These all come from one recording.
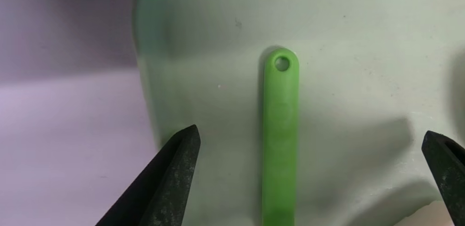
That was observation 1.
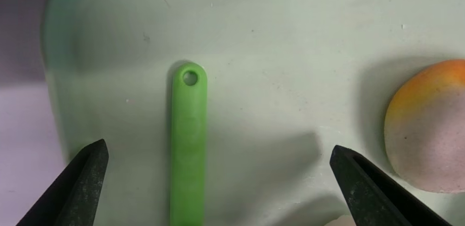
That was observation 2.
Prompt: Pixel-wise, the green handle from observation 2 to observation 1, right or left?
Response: right

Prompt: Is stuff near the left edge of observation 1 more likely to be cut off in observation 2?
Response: yes

